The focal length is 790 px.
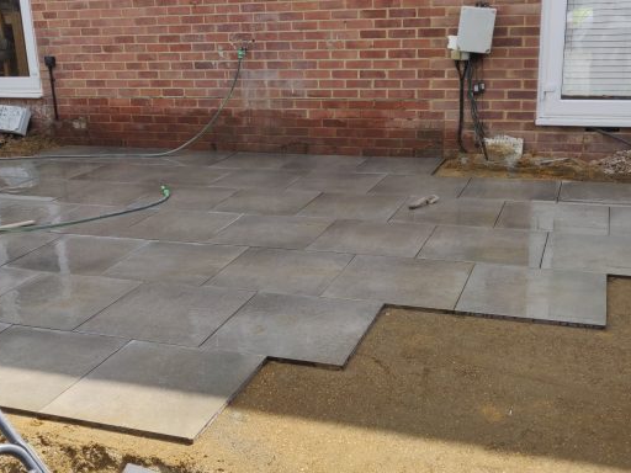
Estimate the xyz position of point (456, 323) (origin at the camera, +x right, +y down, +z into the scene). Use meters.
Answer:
(0.57, 0.35, 3.24)

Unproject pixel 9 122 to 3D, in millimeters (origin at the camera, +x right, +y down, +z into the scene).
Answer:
(-2888, -1075, 7341)

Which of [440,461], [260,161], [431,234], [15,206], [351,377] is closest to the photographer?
[440,461]

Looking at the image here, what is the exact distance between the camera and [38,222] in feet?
15.9

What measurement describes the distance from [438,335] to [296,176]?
2.94 m

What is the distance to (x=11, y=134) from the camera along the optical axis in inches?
292

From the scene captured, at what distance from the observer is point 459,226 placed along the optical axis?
4.55 m

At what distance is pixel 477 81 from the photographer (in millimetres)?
5922

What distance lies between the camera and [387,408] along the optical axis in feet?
8.55

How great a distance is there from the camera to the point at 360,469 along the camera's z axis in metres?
2.28

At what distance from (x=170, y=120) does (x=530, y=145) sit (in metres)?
3.07

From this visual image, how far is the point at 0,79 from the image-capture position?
24.4 feet

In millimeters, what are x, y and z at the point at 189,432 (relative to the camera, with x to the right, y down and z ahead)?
(-394, 614, 2454)

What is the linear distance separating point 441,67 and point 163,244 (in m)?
2.75

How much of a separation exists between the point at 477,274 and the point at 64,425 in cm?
204

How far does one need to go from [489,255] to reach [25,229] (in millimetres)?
2712

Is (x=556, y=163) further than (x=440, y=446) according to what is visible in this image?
Yes

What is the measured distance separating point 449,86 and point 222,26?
193cm

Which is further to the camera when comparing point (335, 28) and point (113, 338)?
point (335, 28)

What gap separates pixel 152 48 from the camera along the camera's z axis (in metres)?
6.78

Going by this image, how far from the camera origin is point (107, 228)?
470cm

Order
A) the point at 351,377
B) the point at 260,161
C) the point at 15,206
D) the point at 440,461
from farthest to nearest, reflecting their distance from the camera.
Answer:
the point at 260,161 → the point at 15,206 → the point at 351,377 → the point at 440,461
